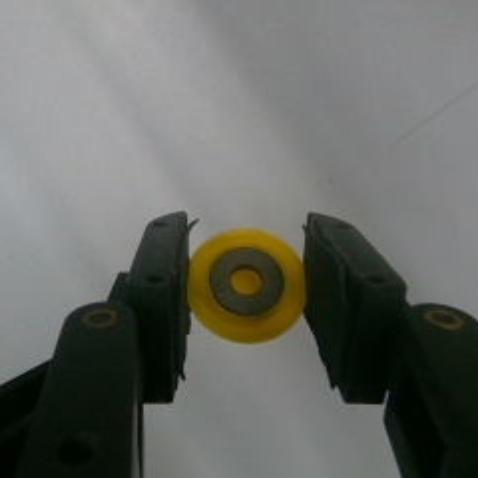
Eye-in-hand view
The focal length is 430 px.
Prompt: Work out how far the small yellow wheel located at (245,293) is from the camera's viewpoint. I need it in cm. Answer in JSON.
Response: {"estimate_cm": 9.3}

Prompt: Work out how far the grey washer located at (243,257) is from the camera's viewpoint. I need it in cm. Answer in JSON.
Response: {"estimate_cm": 9.3}

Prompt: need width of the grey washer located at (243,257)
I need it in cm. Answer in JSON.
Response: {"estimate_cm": 1.5}

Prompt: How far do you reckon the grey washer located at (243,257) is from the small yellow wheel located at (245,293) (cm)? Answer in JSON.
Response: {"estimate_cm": 0.8}

